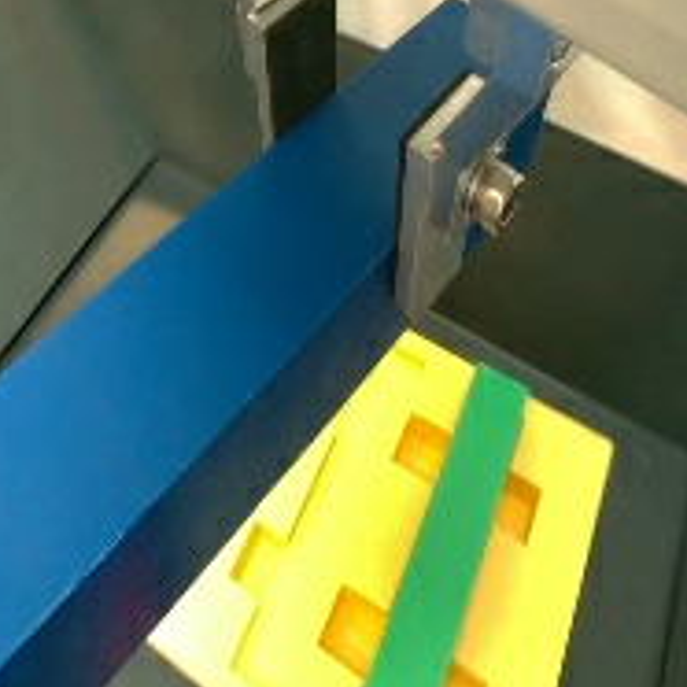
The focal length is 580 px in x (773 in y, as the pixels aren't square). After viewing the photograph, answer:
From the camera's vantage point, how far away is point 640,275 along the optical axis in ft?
1.329

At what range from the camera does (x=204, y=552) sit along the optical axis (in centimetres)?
11.7

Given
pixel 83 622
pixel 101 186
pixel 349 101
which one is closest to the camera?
pixel 83 622

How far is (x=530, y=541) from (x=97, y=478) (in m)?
0.327

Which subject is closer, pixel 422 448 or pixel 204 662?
pixel 204 662

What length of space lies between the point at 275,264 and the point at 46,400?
48mm

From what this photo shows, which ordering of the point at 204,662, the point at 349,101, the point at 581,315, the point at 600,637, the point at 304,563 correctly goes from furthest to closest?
the point at 581,315
the point at 600,637
the point at 304,563
the point at 204,662
the point at 349,101

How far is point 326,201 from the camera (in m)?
0.130

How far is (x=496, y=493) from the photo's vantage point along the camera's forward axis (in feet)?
1.161

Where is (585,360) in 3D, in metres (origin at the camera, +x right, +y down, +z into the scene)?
(0.191, 0.010, 0.460)

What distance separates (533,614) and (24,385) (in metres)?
0.324

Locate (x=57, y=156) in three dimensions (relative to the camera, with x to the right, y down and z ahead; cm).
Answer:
(-26.5, -13.0, 52.2)

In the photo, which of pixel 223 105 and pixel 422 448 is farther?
pixel 223 105

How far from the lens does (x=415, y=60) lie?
0.155 m

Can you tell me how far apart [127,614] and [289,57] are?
0.312ft

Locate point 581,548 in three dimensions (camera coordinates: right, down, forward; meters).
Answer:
(0.150, 0.097, 0.367)

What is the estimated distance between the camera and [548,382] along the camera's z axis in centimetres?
48.2

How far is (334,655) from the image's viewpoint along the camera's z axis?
14.31 inches

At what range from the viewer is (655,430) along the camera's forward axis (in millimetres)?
459

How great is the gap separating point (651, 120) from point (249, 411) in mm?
463

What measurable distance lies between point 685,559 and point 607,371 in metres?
0.113

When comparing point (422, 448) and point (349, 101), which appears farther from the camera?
point (422, 448)

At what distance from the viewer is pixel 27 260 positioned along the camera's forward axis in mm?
500
